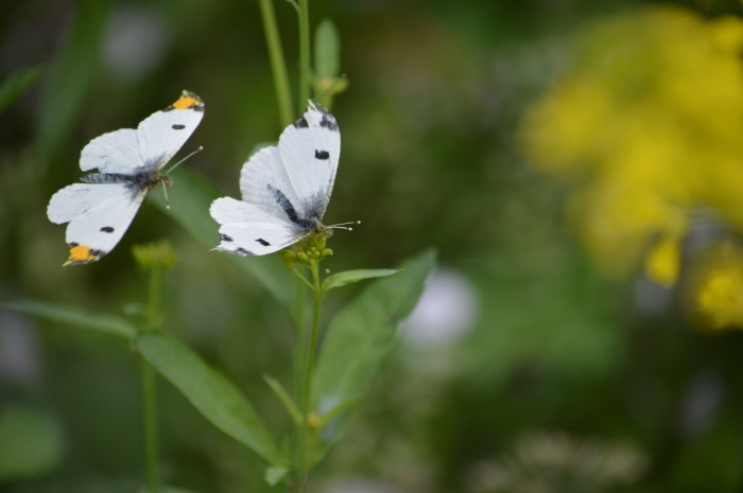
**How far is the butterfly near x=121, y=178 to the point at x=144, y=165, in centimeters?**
0.6 cm

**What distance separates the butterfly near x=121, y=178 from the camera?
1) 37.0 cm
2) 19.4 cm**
2

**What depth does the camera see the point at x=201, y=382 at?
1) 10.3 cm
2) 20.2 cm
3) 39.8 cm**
2

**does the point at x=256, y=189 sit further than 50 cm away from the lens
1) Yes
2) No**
2

